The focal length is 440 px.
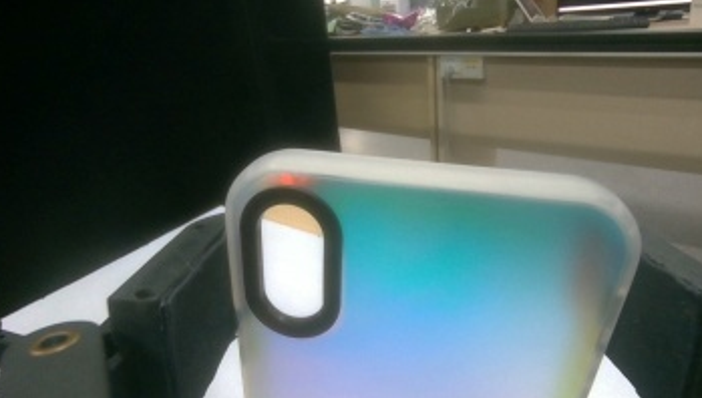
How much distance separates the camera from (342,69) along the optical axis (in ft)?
6.321

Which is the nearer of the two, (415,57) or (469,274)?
(469,274)

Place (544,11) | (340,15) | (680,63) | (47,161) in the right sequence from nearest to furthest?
(47,161)
(680,63)
(544,11)
(340,15)

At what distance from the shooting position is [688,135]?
1.281 m

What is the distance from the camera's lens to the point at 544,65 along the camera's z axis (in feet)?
4.744

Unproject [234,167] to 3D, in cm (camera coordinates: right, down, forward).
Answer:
(-41.5, -11.1, 158.2)

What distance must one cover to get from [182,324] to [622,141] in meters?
1.629

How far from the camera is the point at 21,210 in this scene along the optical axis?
1.039 metres

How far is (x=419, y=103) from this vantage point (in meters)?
1.776

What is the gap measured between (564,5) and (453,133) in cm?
63.9

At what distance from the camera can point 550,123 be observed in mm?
1513

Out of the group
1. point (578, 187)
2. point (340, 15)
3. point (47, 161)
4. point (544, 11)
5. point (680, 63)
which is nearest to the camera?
point (578, 187)

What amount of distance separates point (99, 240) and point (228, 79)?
0.656m

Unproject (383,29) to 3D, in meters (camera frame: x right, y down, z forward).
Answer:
(0.142, -0.739, 1.904)

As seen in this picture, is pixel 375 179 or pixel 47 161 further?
pixel 47 161

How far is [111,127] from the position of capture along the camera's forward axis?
1.193m

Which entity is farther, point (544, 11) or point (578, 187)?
point (544, 11)

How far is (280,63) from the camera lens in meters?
1.507

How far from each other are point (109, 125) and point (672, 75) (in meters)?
1.600

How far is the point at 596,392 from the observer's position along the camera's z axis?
301 mm

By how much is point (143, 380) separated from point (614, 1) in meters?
1.935

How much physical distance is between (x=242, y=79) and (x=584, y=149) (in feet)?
3.981

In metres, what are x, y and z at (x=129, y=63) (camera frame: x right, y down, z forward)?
(-0.604, -0.372, 1.220)
